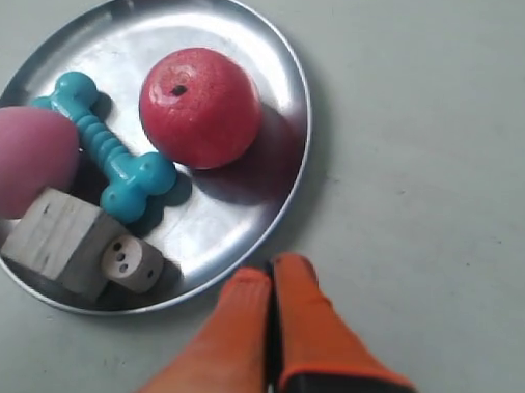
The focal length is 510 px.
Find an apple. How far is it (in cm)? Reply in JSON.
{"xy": [199, 104], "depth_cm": 31.8}
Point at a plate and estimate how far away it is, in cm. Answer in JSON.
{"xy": [218, 215], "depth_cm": 36.3}
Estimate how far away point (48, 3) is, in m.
0.490
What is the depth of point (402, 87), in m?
0.374
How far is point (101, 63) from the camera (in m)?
0.441
